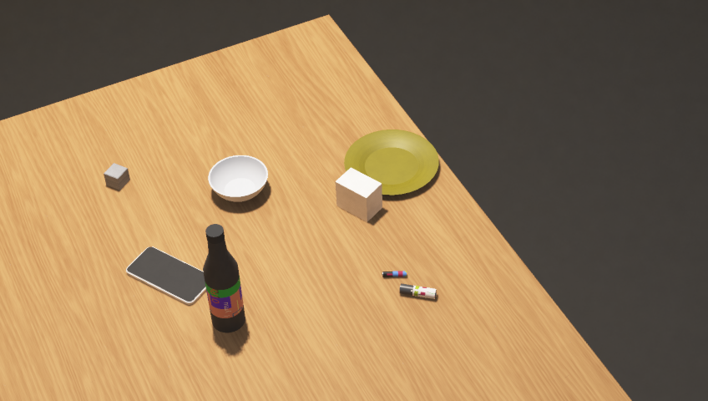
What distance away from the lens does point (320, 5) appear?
409.9cm

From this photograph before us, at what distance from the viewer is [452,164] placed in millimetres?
3585

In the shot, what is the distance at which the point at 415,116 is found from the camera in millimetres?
3725

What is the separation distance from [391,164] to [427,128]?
1.071 meters

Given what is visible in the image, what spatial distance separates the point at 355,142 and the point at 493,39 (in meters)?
1.397

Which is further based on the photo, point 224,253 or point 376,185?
point 376,185

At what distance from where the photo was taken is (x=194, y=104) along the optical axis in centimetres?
278.8

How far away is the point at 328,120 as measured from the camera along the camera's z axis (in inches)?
107.81

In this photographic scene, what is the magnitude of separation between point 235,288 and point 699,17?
7.282 ft

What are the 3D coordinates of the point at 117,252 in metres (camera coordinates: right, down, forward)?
(-0.443, 0.098, 2.499)

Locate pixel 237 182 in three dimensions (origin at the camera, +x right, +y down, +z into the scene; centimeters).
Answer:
(-22.8, -3.5, 261.4)

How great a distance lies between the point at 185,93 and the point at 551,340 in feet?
3.199

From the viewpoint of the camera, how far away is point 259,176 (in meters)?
2.606

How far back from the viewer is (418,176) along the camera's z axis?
2601mm

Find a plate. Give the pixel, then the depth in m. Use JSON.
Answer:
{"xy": [394, 159], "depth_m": 2.644}

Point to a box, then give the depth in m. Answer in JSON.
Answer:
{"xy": [359, 195], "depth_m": 2.494}

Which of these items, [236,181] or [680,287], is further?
[680,287]

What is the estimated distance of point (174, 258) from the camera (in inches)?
97.33

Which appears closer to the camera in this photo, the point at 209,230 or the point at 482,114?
the point at 209,230
